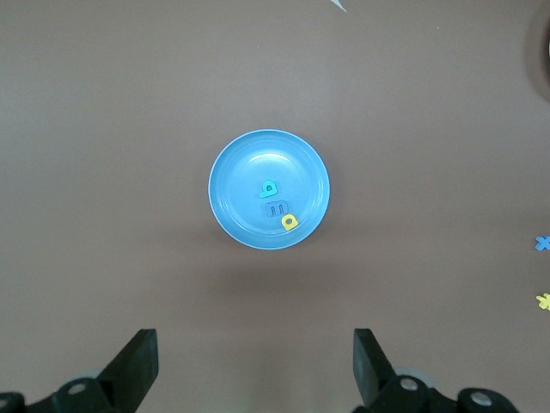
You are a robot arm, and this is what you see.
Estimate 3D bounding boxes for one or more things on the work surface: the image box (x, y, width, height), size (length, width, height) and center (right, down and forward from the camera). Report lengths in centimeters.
blue plate: [209, 129, 121, 121]; [19.2, 19.1, 2.0]; [-0.9, -2.7, 55.6] cm

